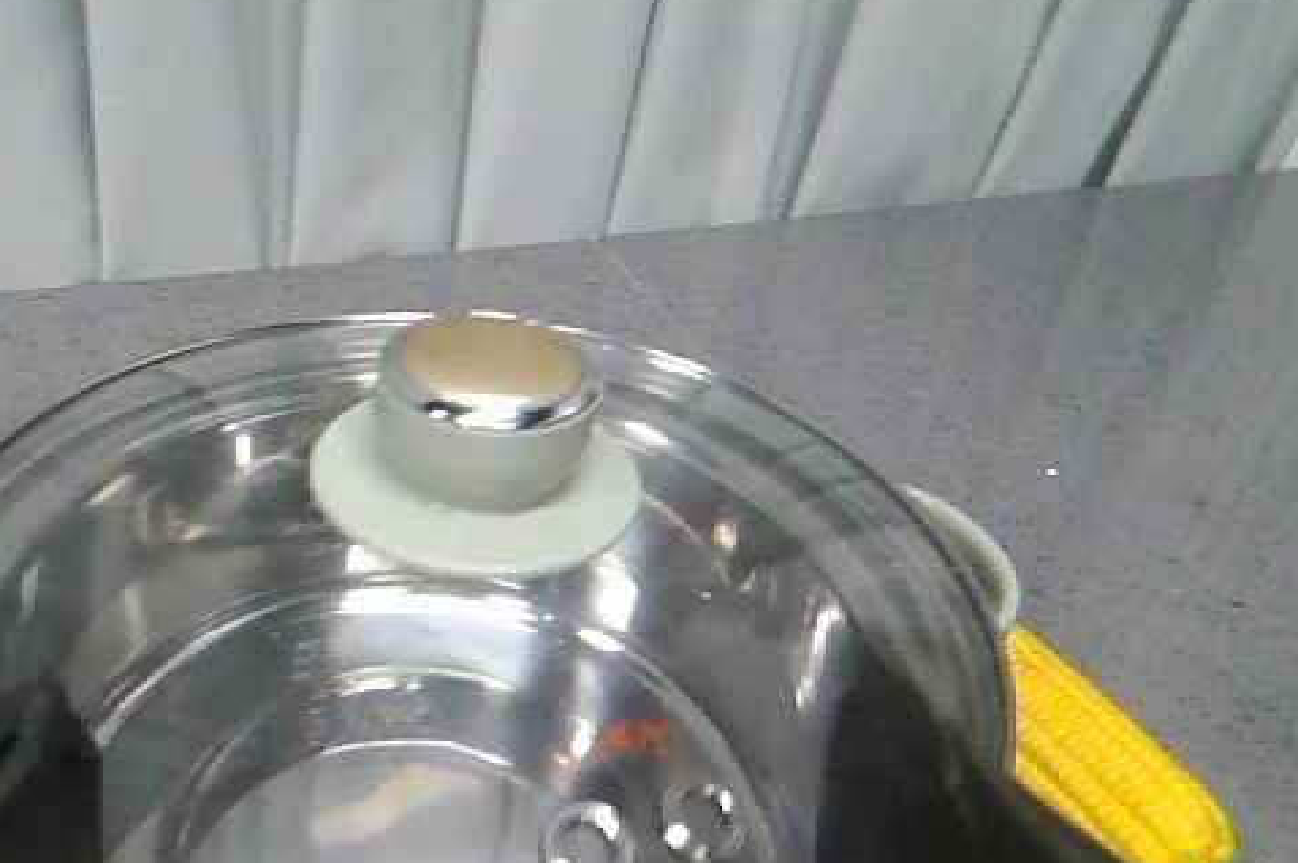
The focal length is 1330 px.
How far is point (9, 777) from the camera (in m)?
0.094
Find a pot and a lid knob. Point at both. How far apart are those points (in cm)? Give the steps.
Pot: at (430, 573), depth ≈ 26.1 cm
Lid knob: at (484, 397), depth ≈ 25.8 cm
Gap in the image plane ≈ 3.6 cm
Depth gap = 26.1 − 25.8 = 0.3 cm
Distance = √(gap in the image plane² + depth gap²) = √(3.6² + 0.3²) = 3.6 cm
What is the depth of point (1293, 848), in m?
0.446
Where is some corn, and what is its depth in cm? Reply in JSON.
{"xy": [1087, 761], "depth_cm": 40.5}
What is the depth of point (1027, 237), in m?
0.824
